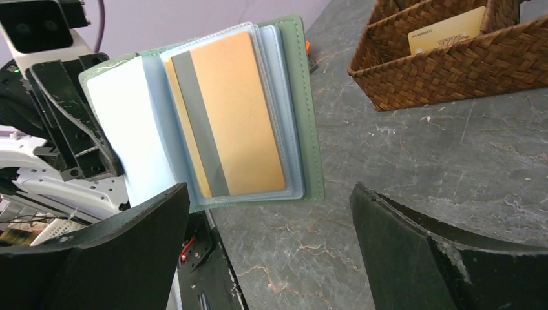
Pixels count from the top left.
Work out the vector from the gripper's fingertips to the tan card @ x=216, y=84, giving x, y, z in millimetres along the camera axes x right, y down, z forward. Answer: [-28, -54, -5]
